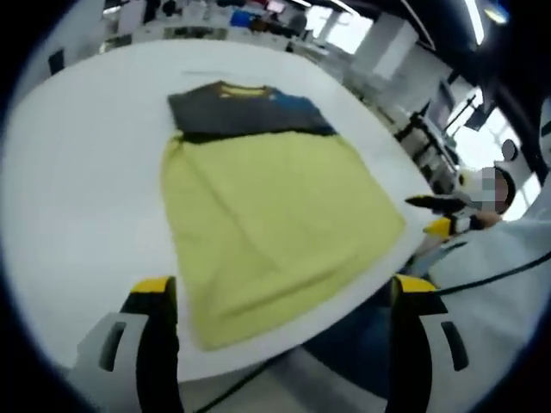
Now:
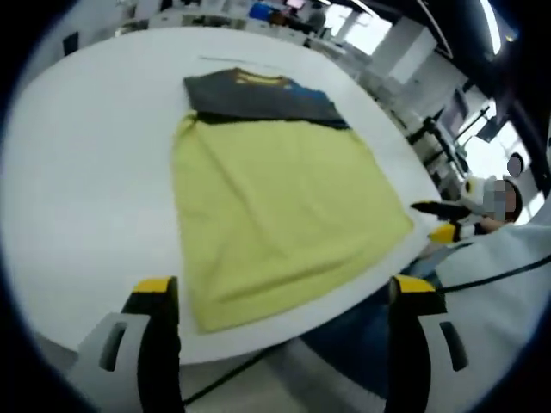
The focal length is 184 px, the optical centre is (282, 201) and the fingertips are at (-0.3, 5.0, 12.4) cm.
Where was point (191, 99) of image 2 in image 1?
[176, 119]
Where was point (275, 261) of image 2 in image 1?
[269, 275]
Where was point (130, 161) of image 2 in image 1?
[121, 186]
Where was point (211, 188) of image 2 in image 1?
[202, 209]
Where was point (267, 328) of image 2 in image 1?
[267, 341]
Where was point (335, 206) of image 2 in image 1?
[326, 215]
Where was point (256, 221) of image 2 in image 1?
[248, 238]
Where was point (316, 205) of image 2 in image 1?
[307, 215]
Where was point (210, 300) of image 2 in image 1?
[210, 318]
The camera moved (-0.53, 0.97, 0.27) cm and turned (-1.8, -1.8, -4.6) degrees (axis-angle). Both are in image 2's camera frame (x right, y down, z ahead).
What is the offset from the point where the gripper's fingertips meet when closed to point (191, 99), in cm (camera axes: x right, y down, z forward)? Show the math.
Match in image 1: (176, 119)
Lens distortion: too large to triangulate
Depth: about 22.2 cm
Right of the camera: about -13.8 cm
Down from the camera: about -15.6 cm
Offset = (right, down, depth) - fingertips = (-13.8, -15.6, 22.2) - (-0.3, 5.0, 12.4) = (-13.5, -20.6, 9.8) cm
If I closed now, would that point be between the fingertips? no
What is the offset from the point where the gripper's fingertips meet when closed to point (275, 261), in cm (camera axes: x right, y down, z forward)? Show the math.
Match in image 1: (269, 275)
Lens distortion: small
With the camera's turn undone = (269, 275) rotated by (1.8, 1.8, 4.6) degrees = (269, 267)
Shift in x = 269 - 275 = -6 px, too small to triangulate
Depth: about 17.1 cm
Right of the camera: about -0.7 cm
Down from the camera: about 5.8 cm
Offset = (right, down, depth) - fingertips = (-0.7, 5.8, 17.1) - (-0.3, 5.0, 12.4) = (-0.4, 0.8, 4.7) cm
If I closed now, would that point be between the fingertips? no
